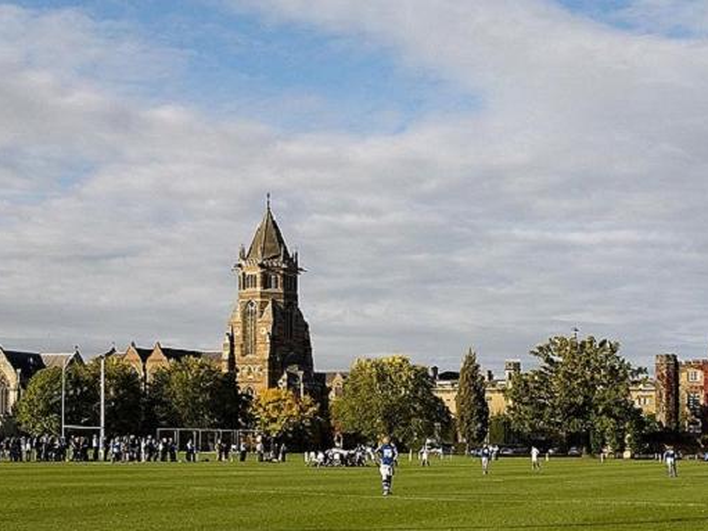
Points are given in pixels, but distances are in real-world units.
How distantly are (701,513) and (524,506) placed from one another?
15.1 ft

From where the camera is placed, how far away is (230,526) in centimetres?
2864

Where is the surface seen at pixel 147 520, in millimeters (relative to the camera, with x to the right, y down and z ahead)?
(-4443, 5489, 29750)

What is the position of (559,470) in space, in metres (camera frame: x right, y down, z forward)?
(10.75, 10.75, 72.08)

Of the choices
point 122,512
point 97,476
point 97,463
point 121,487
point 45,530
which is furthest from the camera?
point 97,463

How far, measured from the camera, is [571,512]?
34.4 meters

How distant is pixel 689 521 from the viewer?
31.9 meters

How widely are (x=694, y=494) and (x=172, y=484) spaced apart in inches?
686

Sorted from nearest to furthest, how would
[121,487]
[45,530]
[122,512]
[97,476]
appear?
[45,530], [122,512], [121,487], [97,476]

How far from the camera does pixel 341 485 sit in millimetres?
47076

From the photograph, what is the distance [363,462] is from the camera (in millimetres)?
77564

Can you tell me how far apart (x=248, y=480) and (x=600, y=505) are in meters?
17.0

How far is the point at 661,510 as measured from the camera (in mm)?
35653

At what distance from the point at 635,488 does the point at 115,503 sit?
21.0 m

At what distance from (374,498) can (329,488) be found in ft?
19.2

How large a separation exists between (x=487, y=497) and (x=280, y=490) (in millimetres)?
6663

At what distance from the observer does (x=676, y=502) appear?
39.8 m

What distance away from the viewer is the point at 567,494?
143 ft

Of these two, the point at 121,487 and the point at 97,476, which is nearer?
the point at 121,487

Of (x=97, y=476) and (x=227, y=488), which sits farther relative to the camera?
(x=97, y=476)

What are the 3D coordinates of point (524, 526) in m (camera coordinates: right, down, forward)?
(3.68, 5.63, 29.71)

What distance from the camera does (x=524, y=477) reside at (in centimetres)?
5998

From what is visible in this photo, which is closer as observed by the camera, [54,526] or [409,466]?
[54,526]
